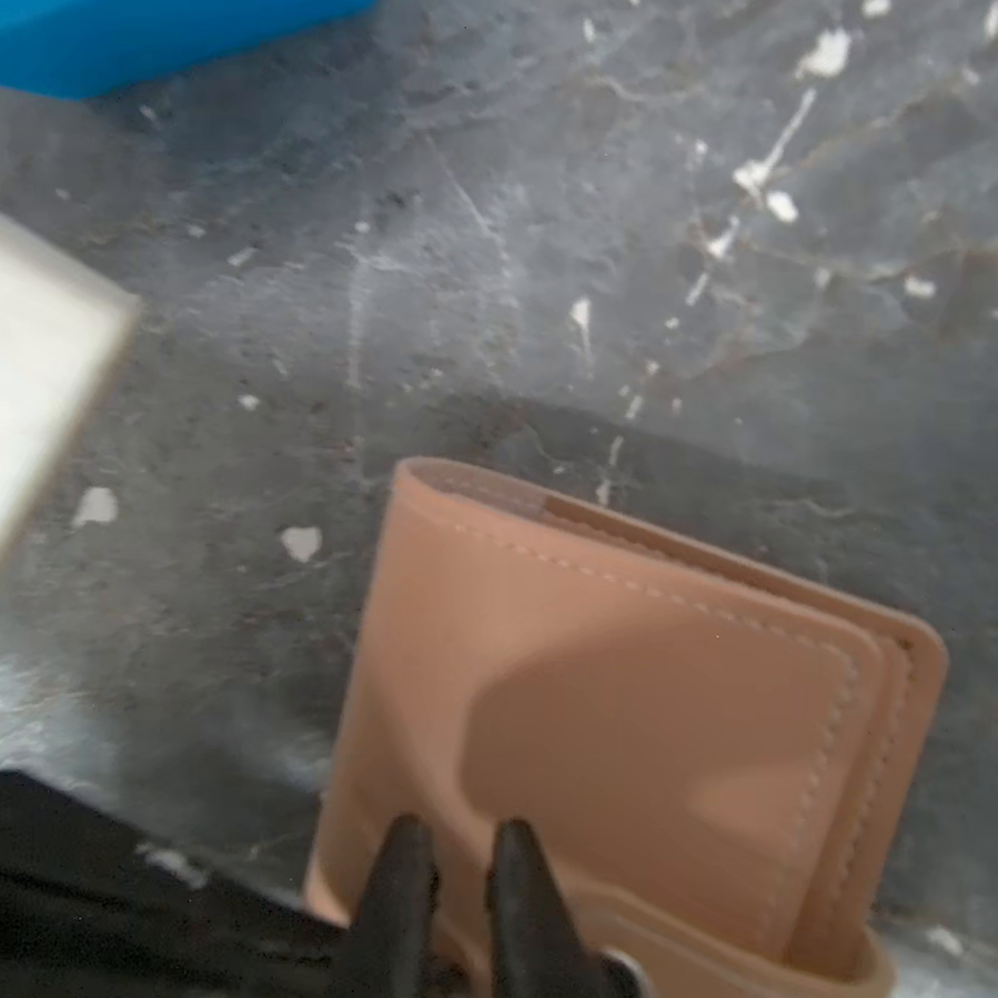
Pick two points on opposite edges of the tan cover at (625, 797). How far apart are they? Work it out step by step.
Actual size: about 7.9 cm
Endpoints: (345, 700), (877, 885)
Apparent size = sqrt((877 - 345)^2 + (885 - 700)^2) = 563 px
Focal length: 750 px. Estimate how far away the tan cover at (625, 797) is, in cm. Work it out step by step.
Depth = focal length * actual size / apparent size = 750 * 7.9 / 563 = 10.5 cm
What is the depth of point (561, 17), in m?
0.119
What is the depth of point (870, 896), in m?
0.101
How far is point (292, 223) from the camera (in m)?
0.139
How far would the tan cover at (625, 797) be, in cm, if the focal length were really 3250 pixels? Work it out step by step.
Depth = focal length * actual size / apparent size = 3250 * 7.9 / 563 = 45.6 cm
